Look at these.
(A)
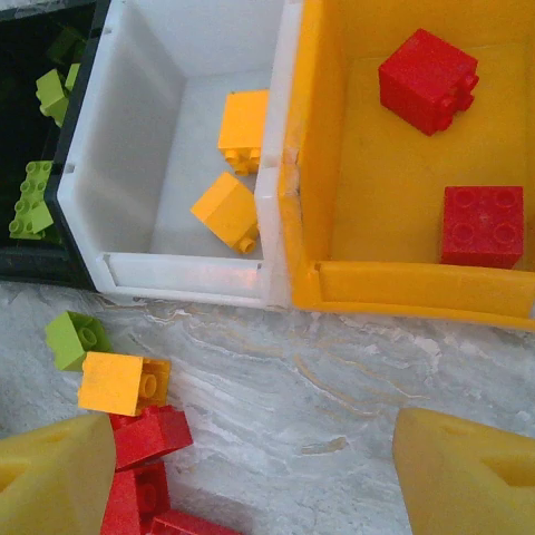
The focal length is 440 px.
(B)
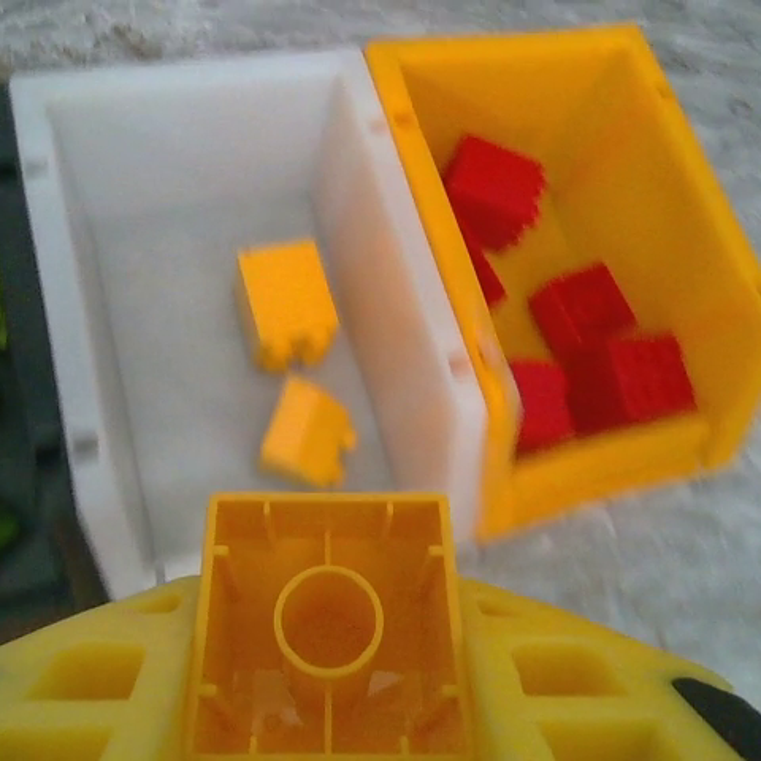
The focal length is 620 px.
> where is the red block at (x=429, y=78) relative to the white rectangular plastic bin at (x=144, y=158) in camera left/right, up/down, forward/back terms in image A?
right: 6.3 inches, up: 1.1 inches and back: 2.3 inches
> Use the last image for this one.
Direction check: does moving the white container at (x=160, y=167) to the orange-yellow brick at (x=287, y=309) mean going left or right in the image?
right
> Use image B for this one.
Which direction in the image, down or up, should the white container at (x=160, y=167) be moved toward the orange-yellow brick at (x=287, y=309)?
down
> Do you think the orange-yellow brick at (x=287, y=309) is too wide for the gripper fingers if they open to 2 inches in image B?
no
